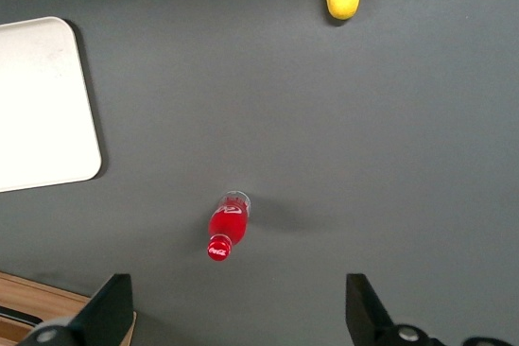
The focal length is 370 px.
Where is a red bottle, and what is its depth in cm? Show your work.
Location: (229, 219)
Edges: (211, 217), (244, 234)
Size in the image = √((244 - 211)² + (234 - 217)²) = 37 px
Physical size ≈ 5.3 cm
Depth = focal length × physical size / size in the image = 370 × 5.3 / 37 = 53.0 cm
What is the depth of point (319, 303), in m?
0.660
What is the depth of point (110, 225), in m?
0.648
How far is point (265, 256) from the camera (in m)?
0.648
